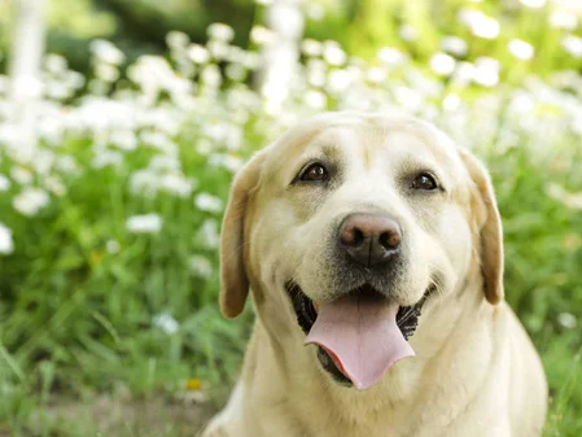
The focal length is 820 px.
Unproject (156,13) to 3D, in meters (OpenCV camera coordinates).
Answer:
(-2.71, -4.12, 16.40)

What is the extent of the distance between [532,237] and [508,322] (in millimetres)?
2177

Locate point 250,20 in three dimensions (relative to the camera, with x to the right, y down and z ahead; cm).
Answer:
(-83, -408, 1682)

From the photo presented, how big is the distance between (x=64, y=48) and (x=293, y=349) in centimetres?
1336

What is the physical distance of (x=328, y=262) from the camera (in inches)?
90.3

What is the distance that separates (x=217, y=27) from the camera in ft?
19.2

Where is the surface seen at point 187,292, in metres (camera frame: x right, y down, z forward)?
(-0.56, 0.40, 4.44)

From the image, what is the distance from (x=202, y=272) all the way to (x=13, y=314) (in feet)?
3.29

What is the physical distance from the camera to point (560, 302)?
4929 millimetres

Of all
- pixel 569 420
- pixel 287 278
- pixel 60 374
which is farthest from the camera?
pixel 60 374

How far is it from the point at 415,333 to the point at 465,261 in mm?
284

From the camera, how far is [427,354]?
101 inches

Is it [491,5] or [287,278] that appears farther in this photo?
[491,5]

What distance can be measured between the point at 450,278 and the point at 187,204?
272cm

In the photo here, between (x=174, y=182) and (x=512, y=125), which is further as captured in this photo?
(x=512, y=125)

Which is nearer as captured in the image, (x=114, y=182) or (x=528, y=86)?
(x=114, y=182)

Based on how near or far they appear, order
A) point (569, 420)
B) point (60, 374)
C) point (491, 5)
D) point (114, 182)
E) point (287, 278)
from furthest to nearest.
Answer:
point (491, 5) > point (114, 182) > point (60, 374) > point (569, 420) > point (287, 278)

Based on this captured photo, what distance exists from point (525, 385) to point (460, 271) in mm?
730

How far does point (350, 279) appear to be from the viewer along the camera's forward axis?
229 centimetres

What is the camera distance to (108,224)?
453cm

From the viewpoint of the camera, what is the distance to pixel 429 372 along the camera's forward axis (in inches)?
101

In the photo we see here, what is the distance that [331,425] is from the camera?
2.56m

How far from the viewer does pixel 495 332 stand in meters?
2.73
